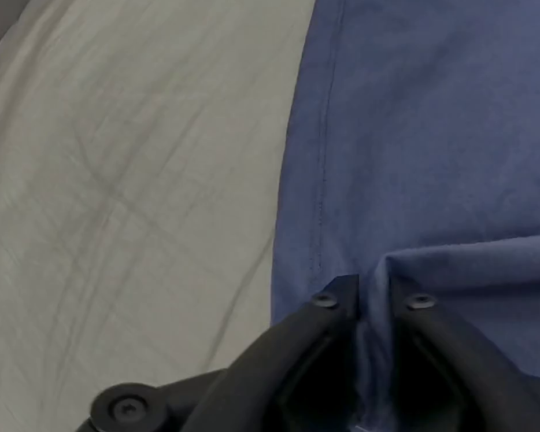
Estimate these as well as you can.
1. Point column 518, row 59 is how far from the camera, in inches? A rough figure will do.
Its depth is about 4 in.
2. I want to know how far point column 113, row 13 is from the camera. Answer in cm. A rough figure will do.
That's 24 cm.
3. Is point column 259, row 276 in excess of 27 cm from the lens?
No.
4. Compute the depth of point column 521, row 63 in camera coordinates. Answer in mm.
Roughly 112 mm.
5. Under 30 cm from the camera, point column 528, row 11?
Yes.
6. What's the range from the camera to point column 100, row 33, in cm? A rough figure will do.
I'd say 23 cm.
